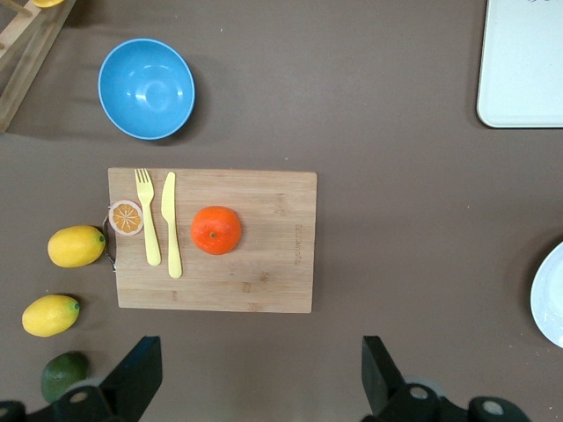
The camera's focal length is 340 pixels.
Question: If the gripper moved sideways into the orange seen at (215, 224), which side of the gripper, right or left, would trail behind the contact, as the camera sees it?
A: left B: right
Answer: B

Question: In the camera image, with column numbers increasing rightward, does the yellow knife seen at (169, 197) have a smaller or larger column number than the gripper?
A: larger B: smaller
Answer: B

Question: Which half of the picture (right or left) would you mask so that the yellow knife seen at (169, 197) stays visible?
A: left B: right
Answer: B

